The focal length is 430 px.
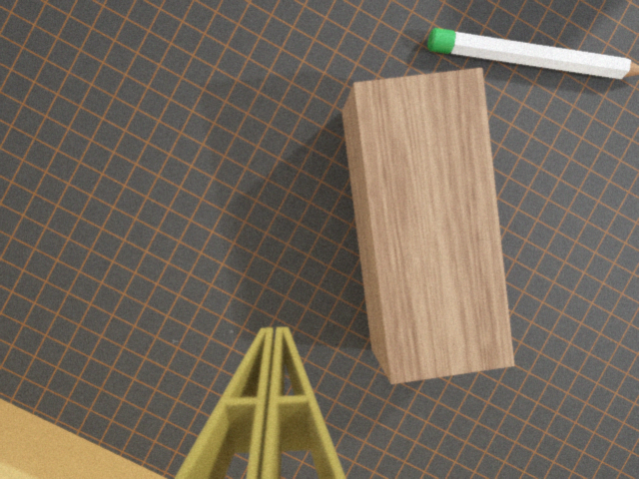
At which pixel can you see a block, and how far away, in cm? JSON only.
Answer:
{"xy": [428, 225], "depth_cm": 17.3}

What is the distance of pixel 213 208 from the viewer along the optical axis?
213mm

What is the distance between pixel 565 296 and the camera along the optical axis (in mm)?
225

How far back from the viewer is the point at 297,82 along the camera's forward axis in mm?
212

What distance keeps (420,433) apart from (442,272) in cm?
10.1

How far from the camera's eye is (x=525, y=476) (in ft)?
0.749

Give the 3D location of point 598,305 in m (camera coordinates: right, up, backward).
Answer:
(0.146, -0.035, -0.226)

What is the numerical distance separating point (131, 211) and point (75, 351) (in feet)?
0.246

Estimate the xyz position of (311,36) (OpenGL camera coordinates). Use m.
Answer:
(-0.004, 0.100, -0.212)

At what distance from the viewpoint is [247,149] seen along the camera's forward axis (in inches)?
8.37

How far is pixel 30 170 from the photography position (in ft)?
0.682

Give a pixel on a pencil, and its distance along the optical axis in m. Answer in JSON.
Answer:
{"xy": [530, 54], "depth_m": 0.208}

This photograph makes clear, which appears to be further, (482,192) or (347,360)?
(347,360)

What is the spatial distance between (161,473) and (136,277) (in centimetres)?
10.0

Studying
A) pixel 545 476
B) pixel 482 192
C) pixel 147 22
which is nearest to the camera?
pixel 482 192

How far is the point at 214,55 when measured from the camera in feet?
0.688

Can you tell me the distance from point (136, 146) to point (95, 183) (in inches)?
1.05

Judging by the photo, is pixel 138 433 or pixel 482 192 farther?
pixel 138 433

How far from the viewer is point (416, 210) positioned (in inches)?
6.78
